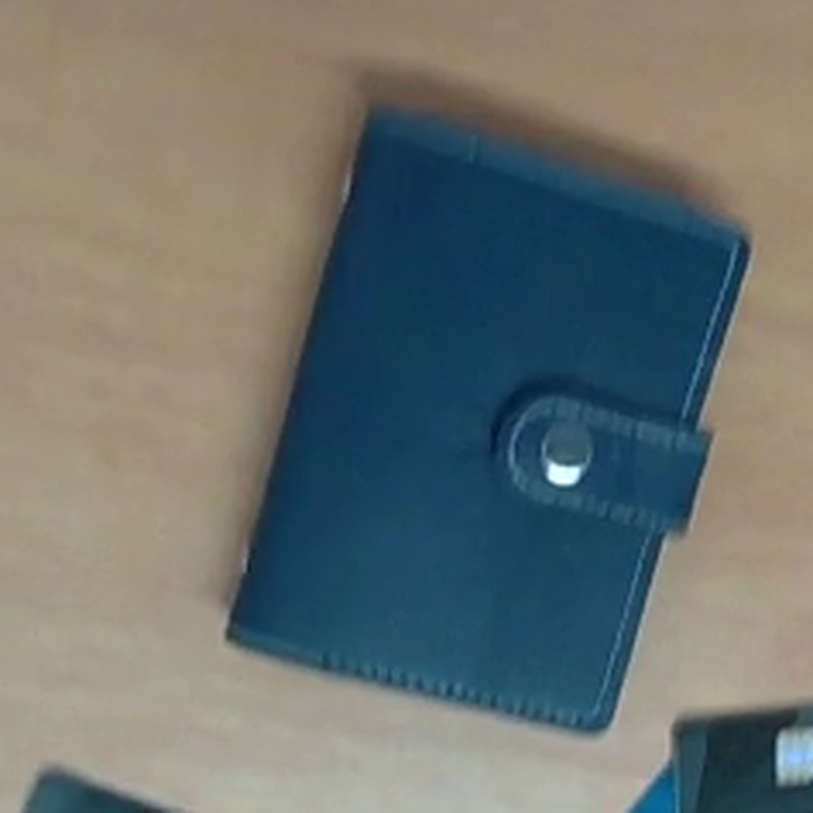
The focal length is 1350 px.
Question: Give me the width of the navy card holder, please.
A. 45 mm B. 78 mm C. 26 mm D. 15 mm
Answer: B

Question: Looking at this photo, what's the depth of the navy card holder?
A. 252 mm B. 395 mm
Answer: A

